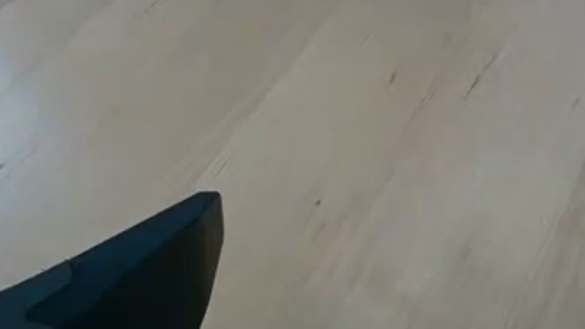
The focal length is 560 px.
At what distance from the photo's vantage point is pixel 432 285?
132 mm

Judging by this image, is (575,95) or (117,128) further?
(117,128)

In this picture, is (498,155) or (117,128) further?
(117,128)

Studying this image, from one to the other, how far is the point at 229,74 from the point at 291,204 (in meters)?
0.056

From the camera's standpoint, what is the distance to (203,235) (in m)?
0.099

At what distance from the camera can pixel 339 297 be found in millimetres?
137

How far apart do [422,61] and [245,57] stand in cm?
6.0

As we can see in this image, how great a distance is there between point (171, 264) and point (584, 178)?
4.05 inches

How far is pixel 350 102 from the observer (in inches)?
6.58

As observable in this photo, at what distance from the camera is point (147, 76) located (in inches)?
7.77

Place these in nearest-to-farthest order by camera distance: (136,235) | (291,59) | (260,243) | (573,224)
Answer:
1. (136,235)
2. (573,224)
3. (260,243)
4. (291,59)

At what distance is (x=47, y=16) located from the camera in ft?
0.764

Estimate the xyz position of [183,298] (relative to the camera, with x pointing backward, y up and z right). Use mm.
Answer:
(-93, -21, -17)

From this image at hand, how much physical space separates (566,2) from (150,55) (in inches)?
5.62

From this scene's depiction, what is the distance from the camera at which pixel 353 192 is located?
151 mm

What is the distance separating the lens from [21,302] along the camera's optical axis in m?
0.069

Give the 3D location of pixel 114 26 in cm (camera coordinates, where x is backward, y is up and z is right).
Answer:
(-21.8, 5.3, -6.8)

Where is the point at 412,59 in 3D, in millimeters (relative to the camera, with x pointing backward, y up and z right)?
(-170, 33, 38)

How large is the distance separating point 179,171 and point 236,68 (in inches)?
1.60

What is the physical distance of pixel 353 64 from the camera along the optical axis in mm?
175

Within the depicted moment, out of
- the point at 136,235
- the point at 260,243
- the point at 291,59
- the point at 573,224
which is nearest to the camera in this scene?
the point at 136,235

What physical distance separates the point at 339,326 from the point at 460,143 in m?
0.058
